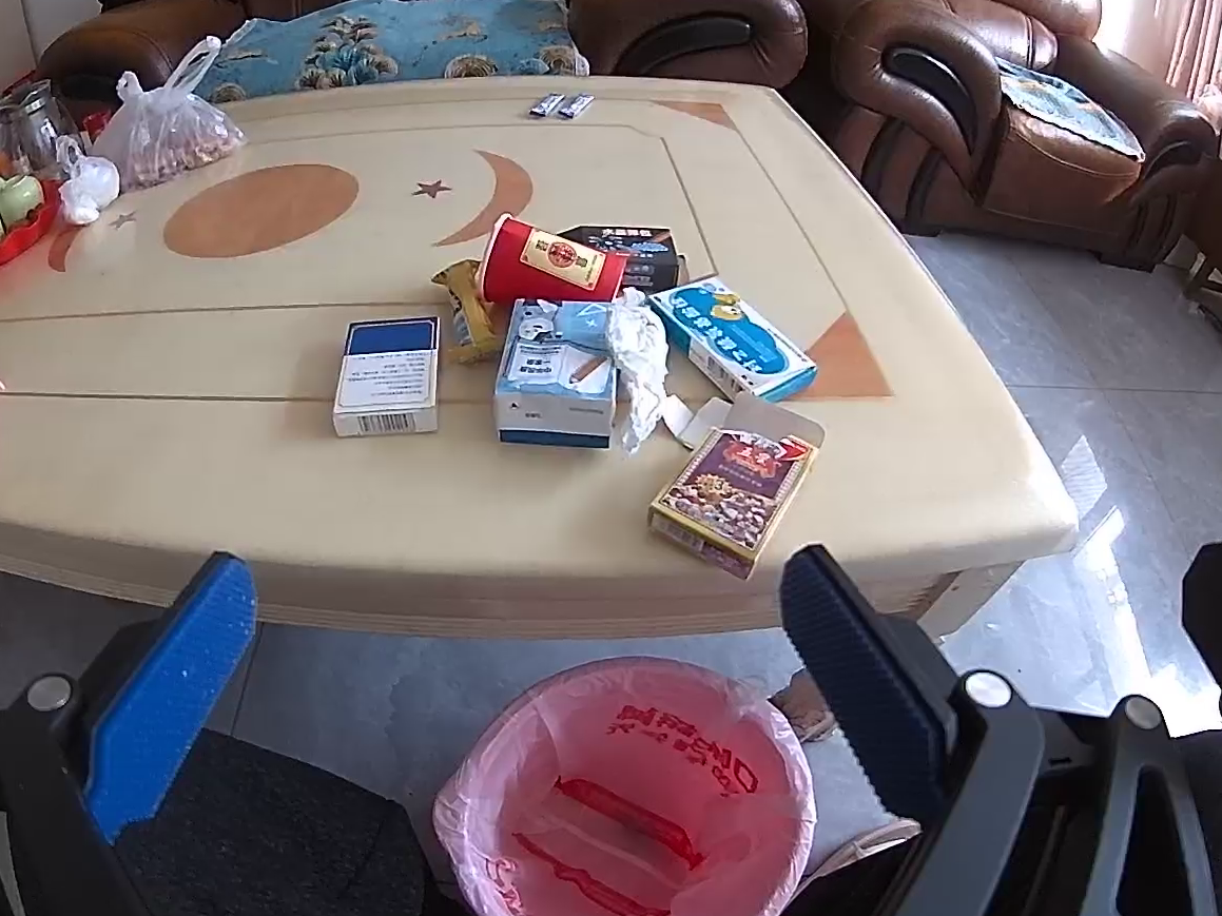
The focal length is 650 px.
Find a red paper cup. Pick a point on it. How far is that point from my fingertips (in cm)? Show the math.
Where the fingertips would meet: pixel (520, 545), depth ≈ 13.1 cm
Red paper cup: pixel (523, 261), depth ≈ 40.3 cm
Forward = object depth − fingertip depth = 40.3 − 13.1 = 27.2 cm
Right of the fingertips ≈ 0.1 cm
Down from the fingertips ≈ -10.7 cm
Total distance = √(forward² + right² + down²) = √(27.2² + 0.1² + (-10.7)²) = 29.2 cm
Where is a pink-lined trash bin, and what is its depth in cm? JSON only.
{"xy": [623, 829], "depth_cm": 55.9}
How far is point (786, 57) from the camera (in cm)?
115.2
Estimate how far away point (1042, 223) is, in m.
1.302
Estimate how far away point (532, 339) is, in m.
0.371
